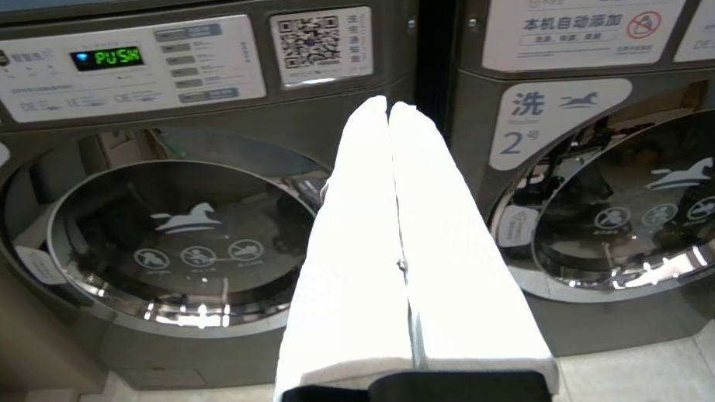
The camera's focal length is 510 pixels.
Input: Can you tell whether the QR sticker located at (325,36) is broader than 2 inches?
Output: yep
